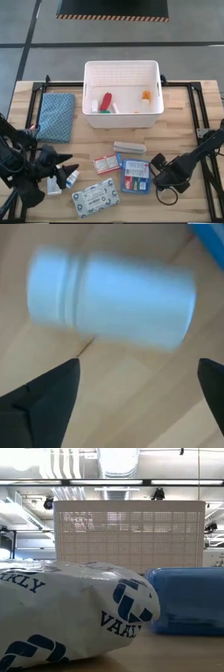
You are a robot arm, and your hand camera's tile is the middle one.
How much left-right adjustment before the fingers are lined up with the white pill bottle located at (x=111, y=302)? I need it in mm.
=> 16 to the left
